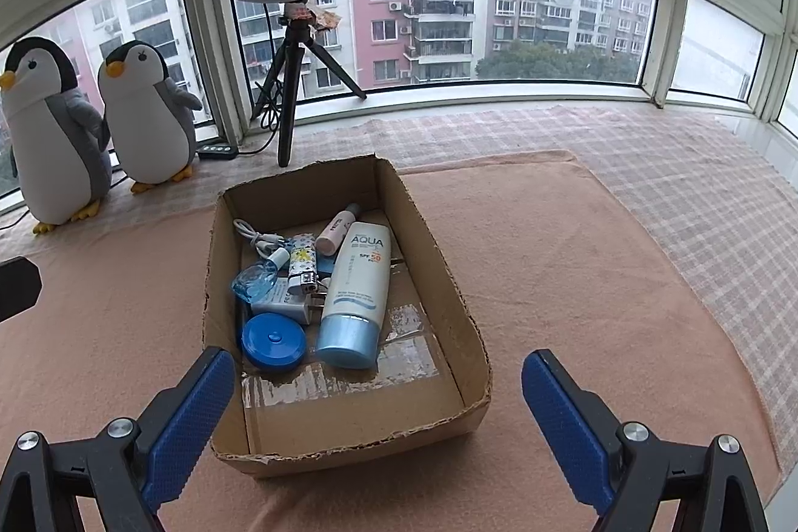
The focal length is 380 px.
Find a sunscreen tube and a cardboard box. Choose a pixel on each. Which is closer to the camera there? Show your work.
Sunscreen tube: at (360, 292), depth ≈ 27.7 cm
Cardboard box: at (460, 311), depth ≈ 23.4 cm
Compare the depths: 23.4 < 27.7
Closer to the camera: cardboard box
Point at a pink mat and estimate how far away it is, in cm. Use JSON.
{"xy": [557, 262], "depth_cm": 33.1}
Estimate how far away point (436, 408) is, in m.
0.237
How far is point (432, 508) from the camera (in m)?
0.191
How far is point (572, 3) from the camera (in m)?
0.523
